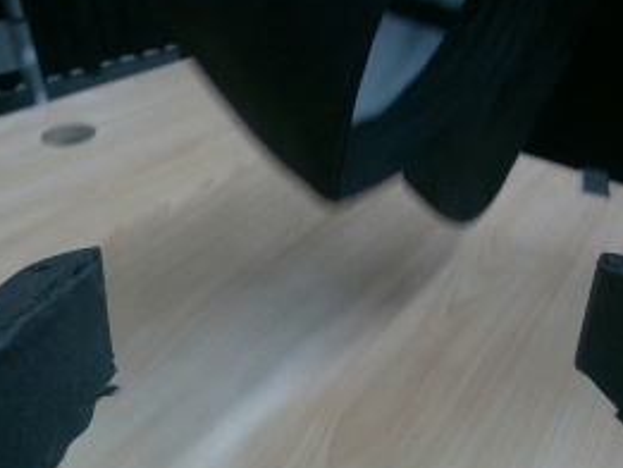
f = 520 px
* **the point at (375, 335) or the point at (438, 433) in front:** the point at (438, 433)
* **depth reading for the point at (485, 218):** 40.5 cm
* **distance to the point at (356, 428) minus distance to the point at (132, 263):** -9.3 cm
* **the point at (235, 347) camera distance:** 28.3 cm
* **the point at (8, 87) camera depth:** 199.5 cm
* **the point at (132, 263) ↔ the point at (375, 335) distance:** 16.5 cm
